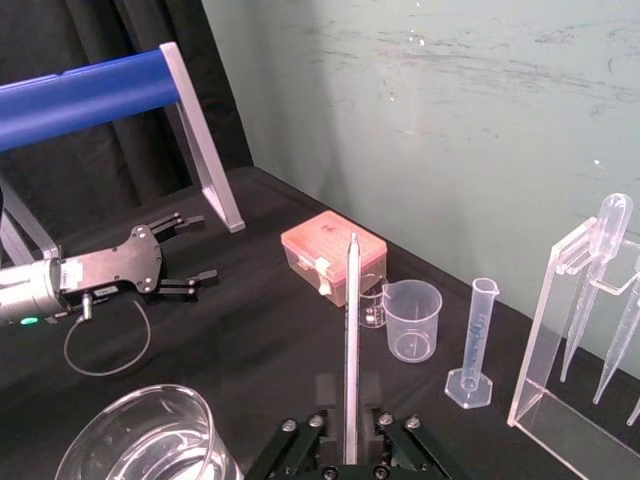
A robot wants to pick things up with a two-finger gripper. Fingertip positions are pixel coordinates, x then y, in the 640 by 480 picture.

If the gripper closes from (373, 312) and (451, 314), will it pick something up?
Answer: Yes

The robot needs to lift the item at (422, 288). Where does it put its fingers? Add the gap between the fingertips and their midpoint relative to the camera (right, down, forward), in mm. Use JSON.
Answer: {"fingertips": [[366, 323], [456, 313]], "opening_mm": 89, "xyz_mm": [87, 72, 392]}

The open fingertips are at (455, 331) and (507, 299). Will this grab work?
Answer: Yes

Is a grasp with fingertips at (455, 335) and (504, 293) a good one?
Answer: Yes

